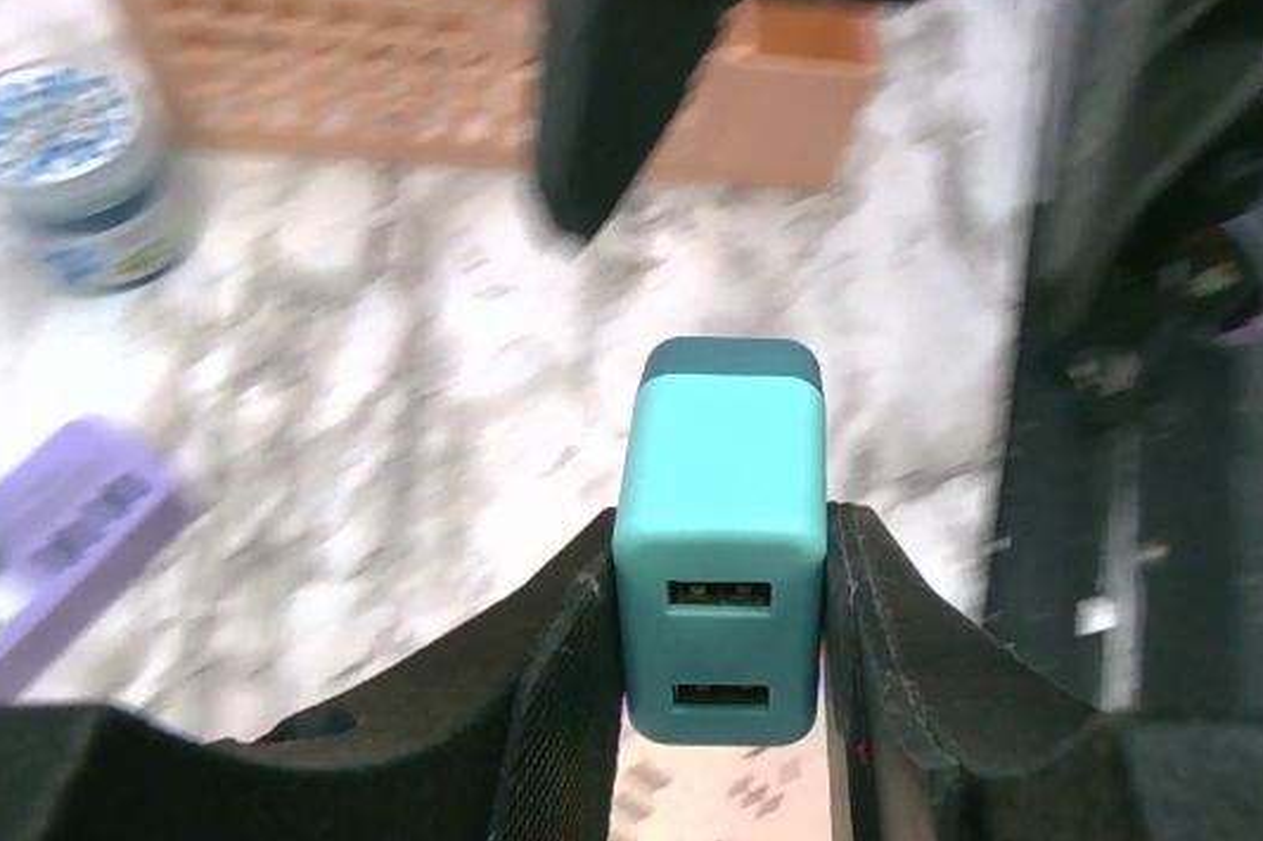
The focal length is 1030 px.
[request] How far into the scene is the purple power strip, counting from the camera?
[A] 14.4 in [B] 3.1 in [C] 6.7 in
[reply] A
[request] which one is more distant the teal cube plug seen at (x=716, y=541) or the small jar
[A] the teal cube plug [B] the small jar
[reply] B
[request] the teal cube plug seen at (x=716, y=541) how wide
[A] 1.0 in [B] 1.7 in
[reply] A
